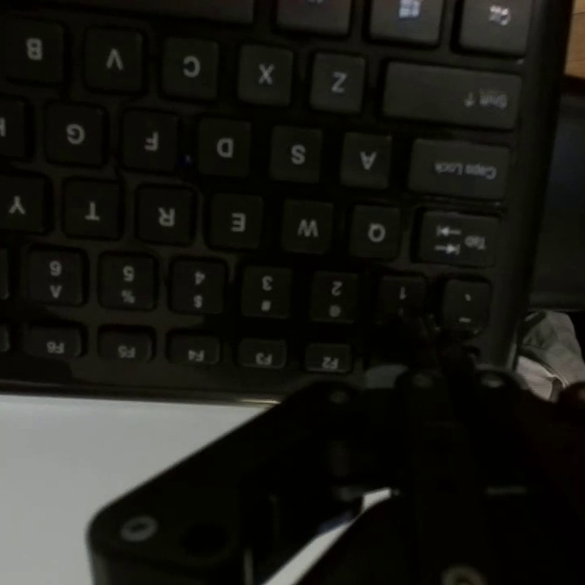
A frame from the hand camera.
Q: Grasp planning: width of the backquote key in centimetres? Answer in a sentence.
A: The backquote key measures 1.4 centimeters across.
